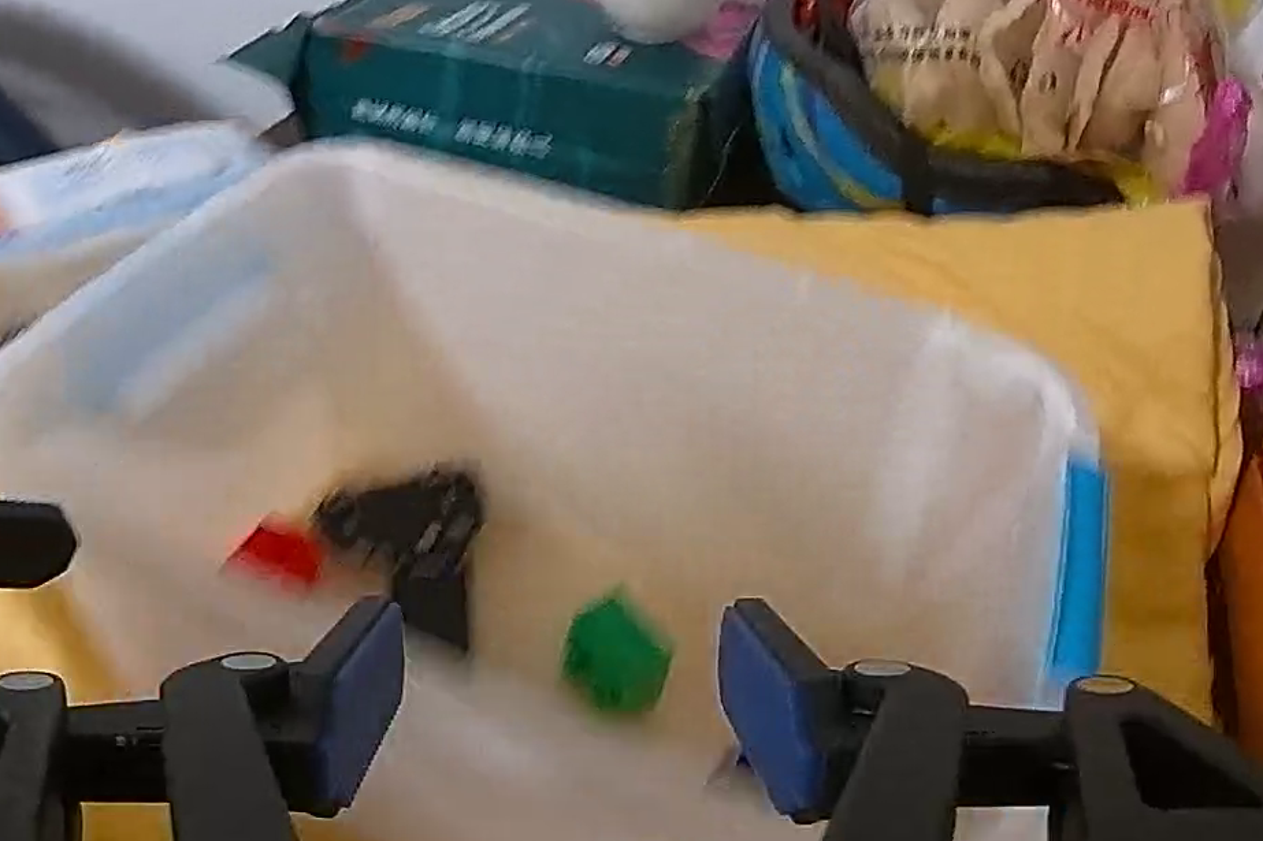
In image coordinates, must the red brick near [279, 555] move up or down to reach the blue helmet?

Up

Does the green brick near [615, 651] span less than 90 mm in width? Return a boolean.

True

i need to know: does the snack bag near [1029, 26] go farther from the camera or closer to the camera when it's moved to the translucent white plastic bin near [714, 341]?

Closer

To bring the translucent white plastic bin near [714, 341] over to the red brick near [279, 555], does the robot need to move it down or up in the image?

Down

Quick one: in the image, is the green box near [523, 81] down or up from the translucent white plastic bin near [714, 341]?

Up

